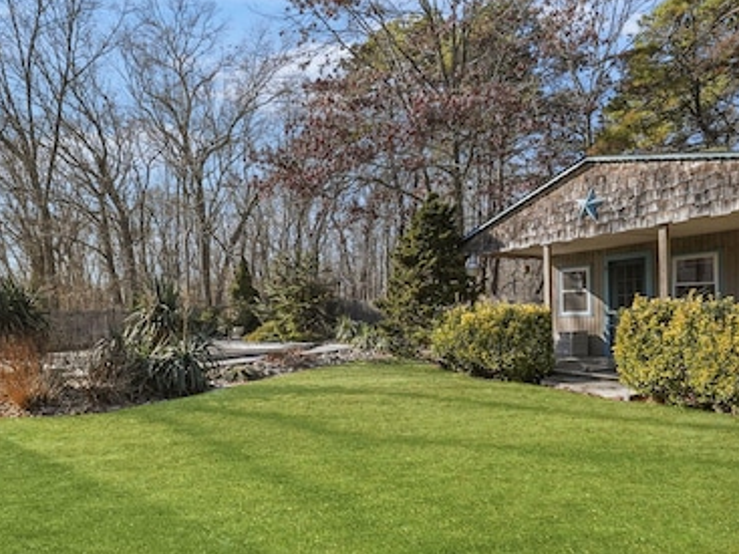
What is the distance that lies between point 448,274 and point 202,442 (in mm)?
7964

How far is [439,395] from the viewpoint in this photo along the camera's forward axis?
778 cm

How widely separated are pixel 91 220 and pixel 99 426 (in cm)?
1926

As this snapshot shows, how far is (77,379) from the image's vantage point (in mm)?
8532

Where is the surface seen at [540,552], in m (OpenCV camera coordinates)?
(0.82, 1.34, 3.06)

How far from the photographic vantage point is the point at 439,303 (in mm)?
12682

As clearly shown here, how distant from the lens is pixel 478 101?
15376 millimetres

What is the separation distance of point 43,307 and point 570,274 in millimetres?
10168

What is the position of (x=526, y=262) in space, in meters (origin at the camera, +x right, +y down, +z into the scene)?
(4.33, -0.35, 18.01)

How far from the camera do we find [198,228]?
26.3m

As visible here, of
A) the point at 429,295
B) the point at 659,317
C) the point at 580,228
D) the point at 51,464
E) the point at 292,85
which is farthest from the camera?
the point at 292,85

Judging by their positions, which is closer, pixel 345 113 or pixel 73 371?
pixel 73 371

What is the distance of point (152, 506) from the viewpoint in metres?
3.80

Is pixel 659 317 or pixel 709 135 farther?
pixel 709 135

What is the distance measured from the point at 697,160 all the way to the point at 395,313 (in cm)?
609

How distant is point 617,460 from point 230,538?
2.99m

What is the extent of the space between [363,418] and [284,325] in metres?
13.3

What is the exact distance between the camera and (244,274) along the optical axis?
22.9m

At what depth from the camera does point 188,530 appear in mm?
3369

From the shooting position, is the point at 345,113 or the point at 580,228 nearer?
the point at 580,228

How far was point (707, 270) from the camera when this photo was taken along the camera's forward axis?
10.7 m

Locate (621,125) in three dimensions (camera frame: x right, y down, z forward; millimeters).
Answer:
(6178, -3682, 16339)

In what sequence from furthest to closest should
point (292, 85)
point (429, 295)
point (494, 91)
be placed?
point (292, 85) > point (494, 91) > point (429, 295)
